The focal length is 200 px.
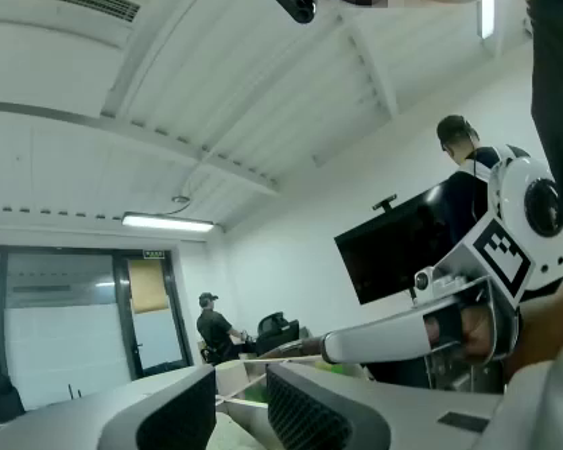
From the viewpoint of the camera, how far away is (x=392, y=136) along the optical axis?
2.639m

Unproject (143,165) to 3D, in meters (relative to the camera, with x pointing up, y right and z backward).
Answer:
(0.683, -1.403, -1.825)

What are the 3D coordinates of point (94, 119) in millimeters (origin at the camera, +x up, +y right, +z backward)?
(895, -1360, -1112)

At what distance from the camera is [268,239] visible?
10.697 feet

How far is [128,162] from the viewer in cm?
169.6

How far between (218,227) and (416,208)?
122.72 inches

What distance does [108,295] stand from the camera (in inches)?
81.00

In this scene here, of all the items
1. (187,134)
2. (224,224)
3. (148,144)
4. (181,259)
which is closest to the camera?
(148,144)

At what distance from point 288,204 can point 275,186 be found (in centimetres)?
36.5

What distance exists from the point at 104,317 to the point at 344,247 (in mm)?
3222

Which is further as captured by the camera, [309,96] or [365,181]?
[365,181]

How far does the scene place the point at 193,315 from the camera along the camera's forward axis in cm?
269.2

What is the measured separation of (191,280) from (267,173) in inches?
82.43

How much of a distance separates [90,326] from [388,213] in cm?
386.7

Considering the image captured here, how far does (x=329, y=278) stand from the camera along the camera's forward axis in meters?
2.661

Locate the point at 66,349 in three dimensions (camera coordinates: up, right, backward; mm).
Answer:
(-1387, -2489, -1272)

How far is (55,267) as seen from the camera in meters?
1.610

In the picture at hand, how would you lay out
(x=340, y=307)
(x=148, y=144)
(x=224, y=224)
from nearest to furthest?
(x=148, y=144) → (x=340, y=307) → (x=224, y=224)

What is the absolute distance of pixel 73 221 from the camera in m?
1.781

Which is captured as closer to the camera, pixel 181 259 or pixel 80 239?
pixel 80 239

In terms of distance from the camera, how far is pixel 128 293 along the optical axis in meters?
2.302

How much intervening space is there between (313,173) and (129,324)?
3.470 metres
